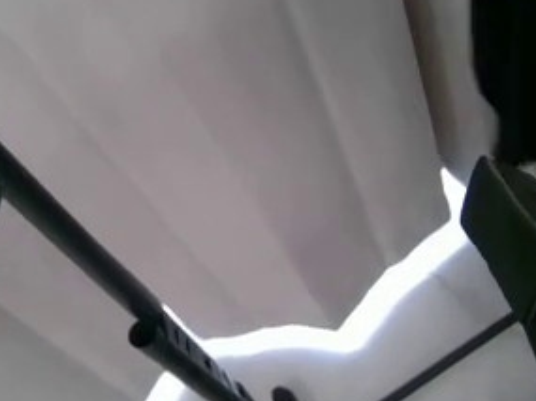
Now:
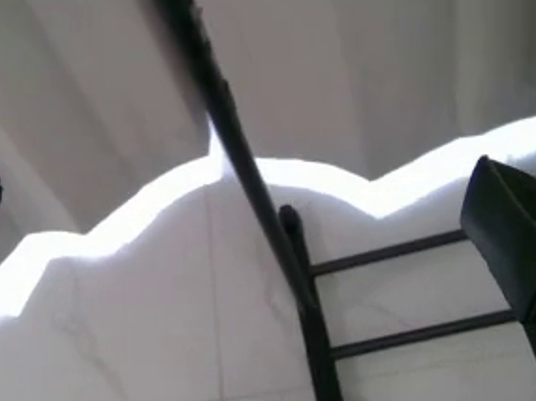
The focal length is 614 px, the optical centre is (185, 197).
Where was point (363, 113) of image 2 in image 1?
[316, 290]
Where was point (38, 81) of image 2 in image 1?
[26, 370]
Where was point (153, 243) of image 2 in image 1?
out of view
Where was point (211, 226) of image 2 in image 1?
out of view
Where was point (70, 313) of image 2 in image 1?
out of view
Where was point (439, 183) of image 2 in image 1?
[396, 323]
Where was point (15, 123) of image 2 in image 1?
out of view
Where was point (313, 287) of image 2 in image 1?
out of view
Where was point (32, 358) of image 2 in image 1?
out of view
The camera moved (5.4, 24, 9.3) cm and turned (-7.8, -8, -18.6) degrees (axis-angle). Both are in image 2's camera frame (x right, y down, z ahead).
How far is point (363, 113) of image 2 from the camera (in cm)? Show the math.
In image 1: (316, 290)
Lens distortion: small
Corrected for the turn = (316, 290) rotated by (7.8, 8, 18.6) degrees = (380, 260)
Disparity in y = 260 - 113 = 147 px
Pixels from centre = 260 - 197 = 63 px
Depth = (focal length * move down - pixels from centre * move ahead) / disparity = (614 * 24 - 63 * 9.3) / 147 = (14736 - 585.9) / 147 = 14150.1 / 147 = 96.3 cm
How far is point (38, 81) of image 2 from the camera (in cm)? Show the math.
In image 1: (26, 370)
Lens distortion: small
Corrected for the turn = (26, 370) rotated by (7.8, 8, 18.6) degrees = (85, 237)
Disparity in y = 237 - 81 = 156 px
Pixels from centre = 237 - 197 = 40 px
Depth = (focal length * move down - pixels from centre * move ahead) / disparity = (614 * 24 - 40 * 9.3) / 156 = (14736 - 372) / 156 = 14364 / 156 = 92.1 cm
